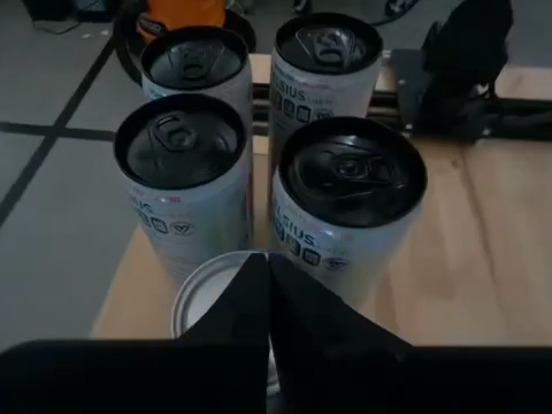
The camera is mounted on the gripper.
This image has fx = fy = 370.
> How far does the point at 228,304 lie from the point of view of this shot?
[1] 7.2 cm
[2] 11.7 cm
1
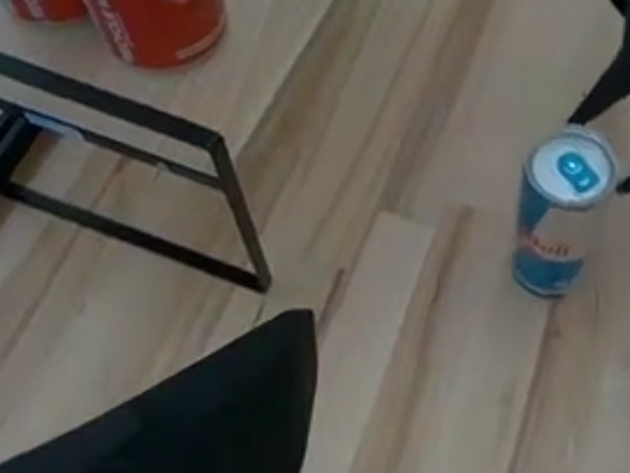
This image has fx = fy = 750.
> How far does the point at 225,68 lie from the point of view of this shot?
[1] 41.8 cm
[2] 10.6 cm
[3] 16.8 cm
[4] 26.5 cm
1
